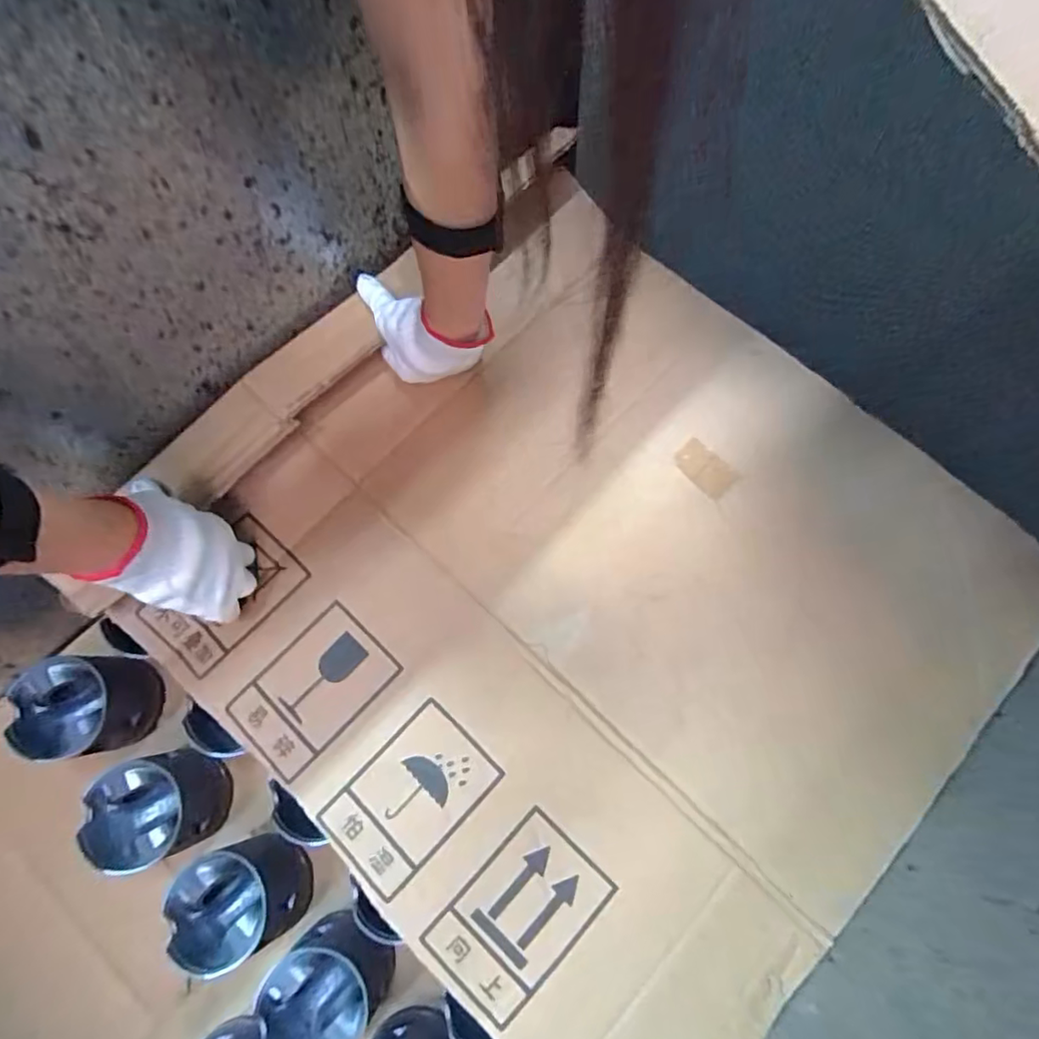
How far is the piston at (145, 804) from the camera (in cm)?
50.9
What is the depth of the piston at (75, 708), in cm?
53.0
